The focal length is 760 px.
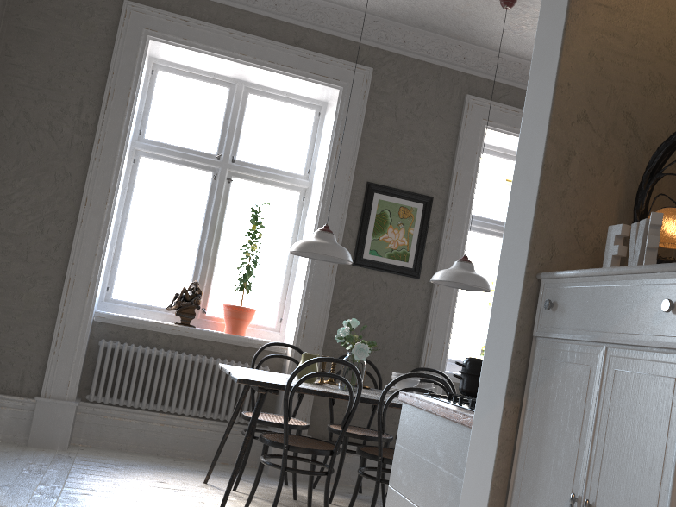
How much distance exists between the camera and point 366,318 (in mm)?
5476

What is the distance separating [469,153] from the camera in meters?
5.72

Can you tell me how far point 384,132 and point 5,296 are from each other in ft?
9.19

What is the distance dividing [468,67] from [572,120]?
149 inches

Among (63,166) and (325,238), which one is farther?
(63,166)

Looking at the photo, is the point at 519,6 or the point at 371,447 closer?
the point at 371,447

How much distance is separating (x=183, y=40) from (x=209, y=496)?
9.80 ft

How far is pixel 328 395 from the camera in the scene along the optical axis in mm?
4008

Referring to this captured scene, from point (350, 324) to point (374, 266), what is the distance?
116 centimetres

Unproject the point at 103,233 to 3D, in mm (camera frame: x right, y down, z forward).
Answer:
(-1534, -132, 5040)

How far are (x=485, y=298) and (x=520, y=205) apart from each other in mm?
7970

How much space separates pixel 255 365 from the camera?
547 cm

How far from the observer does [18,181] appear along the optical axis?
16.2 ft

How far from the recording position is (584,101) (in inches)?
85.1

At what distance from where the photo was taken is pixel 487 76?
5817 millimetres

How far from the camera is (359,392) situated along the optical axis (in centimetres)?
387

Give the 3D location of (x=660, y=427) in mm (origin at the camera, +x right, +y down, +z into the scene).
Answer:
(642, 346, 1504)

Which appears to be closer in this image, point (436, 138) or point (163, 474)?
point (163, 474)

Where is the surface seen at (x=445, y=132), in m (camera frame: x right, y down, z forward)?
(0.80, -0.90, 5.71)

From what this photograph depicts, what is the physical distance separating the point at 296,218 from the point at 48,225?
1.76m

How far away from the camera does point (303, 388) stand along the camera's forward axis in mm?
3977

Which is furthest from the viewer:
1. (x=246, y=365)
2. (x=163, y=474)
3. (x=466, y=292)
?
(x=466, y=292)

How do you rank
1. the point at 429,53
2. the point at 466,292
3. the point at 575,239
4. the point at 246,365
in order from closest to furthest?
1. the point at 575,239
2. the point at 246,365
3. the point at 429,53
4. the point at 466,292
